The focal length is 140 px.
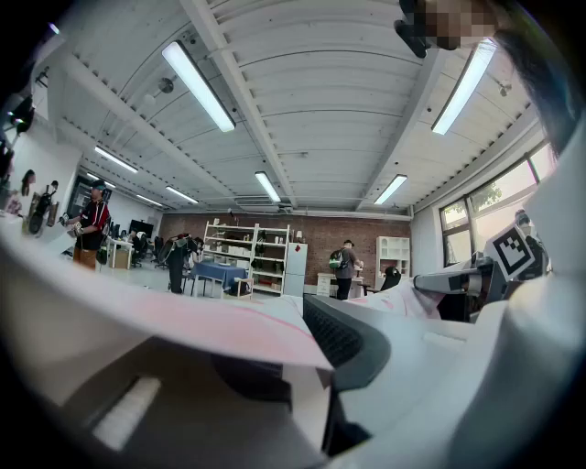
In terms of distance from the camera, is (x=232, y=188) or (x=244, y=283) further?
(x=232, y=188)

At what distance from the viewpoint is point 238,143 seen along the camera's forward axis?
1.999 meters

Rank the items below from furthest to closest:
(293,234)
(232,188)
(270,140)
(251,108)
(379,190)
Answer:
(293,234)
(232,188)
(379,190)
(270,140)
(251,108)

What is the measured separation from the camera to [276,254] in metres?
4.109

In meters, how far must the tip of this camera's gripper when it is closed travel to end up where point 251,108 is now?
1.954

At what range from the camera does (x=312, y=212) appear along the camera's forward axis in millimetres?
3940

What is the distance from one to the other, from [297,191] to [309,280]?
2.527 meters

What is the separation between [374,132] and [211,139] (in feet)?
8.348

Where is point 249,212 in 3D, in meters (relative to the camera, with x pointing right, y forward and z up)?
(-1.582, 4.696, 0.624)

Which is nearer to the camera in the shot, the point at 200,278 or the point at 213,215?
the point at 200,278

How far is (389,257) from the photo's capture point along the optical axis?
3398mm

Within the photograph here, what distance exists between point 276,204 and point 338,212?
1797 mm

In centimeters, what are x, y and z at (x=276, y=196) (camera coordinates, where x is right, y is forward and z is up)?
(-40.3, 310.4, 78.9)

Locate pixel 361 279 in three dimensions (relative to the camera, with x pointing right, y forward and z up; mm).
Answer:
(1649, 3114, -1219)

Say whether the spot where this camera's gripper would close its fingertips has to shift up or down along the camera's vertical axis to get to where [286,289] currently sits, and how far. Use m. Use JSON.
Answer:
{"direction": "down", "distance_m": 1.471}

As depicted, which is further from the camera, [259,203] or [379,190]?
[259,203]

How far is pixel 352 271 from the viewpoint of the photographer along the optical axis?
2.722m

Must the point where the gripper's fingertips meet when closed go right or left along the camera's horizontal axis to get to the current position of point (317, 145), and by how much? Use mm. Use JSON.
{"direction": "right", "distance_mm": 350}

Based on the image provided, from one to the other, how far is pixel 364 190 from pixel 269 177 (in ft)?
7.361

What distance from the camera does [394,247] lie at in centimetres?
343.4

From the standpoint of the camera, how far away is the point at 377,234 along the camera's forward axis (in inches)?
149.96

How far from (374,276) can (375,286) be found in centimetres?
29.0

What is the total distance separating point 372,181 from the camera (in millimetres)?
2517

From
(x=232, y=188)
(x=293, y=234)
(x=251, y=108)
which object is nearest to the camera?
(x=251, y=108)

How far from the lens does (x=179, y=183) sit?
333.8cm

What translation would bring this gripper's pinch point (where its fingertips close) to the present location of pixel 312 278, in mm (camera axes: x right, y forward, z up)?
(518, 3741, -1348)

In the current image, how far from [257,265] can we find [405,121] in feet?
13.627
